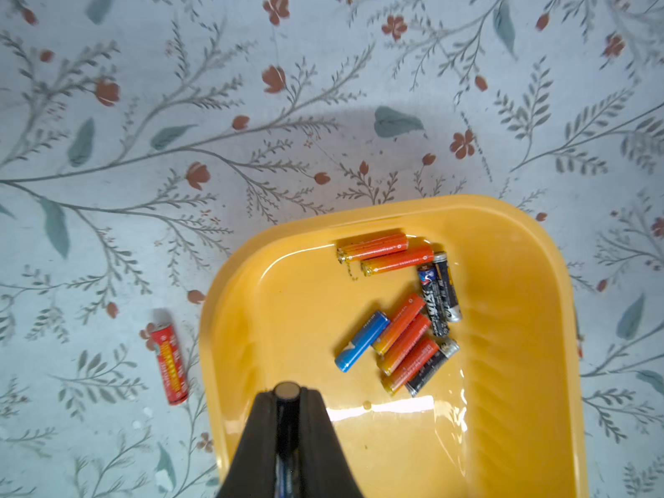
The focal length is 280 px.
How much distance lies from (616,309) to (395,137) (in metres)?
0.180

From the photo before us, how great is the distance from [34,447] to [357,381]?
0.229 metres

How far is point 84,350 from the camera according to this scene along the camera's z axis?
0.560 ft

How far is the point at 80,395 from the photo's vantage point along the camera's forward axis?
17.3cm

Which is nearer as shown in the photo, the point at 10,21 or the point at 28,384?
the point at 10,21

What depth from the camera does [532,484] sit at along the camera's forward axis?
0.551 feet

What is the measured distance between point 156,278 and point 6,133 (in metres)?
0.128

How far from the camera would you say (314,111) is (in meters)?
0.176

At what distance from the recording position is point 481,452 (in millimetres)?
202

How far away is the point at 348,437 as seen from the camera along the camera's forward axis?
0.629 feet

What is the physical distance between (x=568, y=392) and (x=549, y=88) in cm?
16.4

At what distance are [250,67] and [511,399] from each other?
241 mm

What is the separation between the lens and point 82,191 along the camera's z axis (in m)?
0.162

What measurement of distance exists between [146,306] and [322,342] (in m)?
0.119

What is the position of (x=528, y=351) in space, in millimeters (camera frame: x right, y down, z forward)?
(99, 49, 158)

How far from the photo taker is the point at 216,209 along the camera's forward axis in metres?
0.175

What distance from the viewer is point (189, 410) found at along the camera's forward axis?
0.183 m

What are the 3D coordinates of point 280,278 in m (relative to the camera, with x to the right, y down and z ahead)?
(-0.034, 0.018, 0.178)

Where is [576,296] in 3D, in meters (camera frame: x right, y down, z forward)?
(0.157, 0.028, 0.206)

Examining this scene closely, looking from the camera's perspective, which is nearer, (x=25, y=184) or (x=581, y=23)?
(x=25, y=184)
